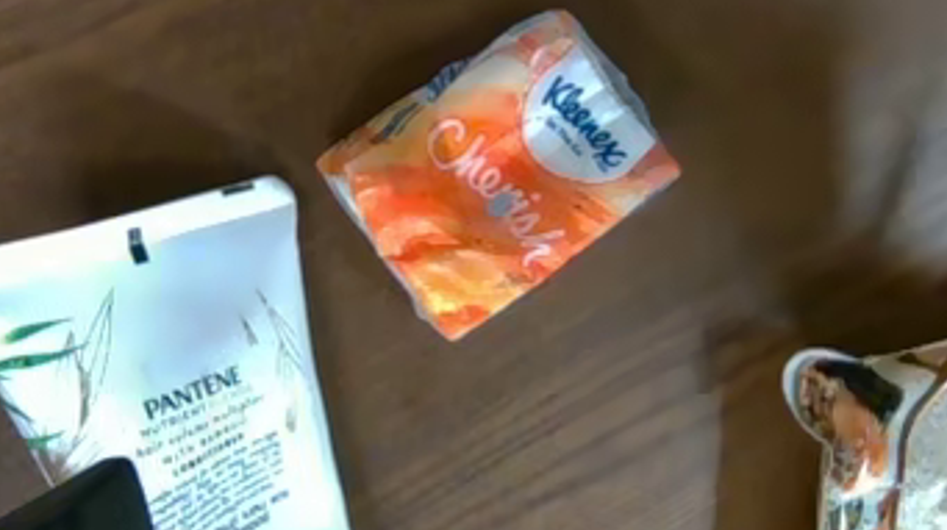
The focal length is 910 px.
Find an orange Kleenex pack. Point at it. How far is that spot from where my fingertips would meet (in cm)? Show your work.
Where the fingertips would meet: pixel (554, 504), depth ≈ 9.5 cm
Orange Kleenex pack: pixel (501, 170), depth ≈ 21.6 cm
Forward = object depth - fingertip depth = 21.6 - 9.5 = 12.1 cm
Right of the fingertips ≈ -1.4 cm
Down from the fingertips ≈ -3.7 cm
Distance = sqrt(forward^2 + right^2 + down^2) = sqrt(12.1^2 + (-1.4)^2 + (-3.7)^2) = 12.7 cm
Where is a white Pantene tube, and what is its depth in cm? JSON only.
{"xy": [201, 434], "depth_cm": 19.3}
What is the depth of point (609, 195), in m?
0.225
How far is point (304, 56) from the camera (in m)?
0.224
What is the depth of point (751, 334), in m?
0.275
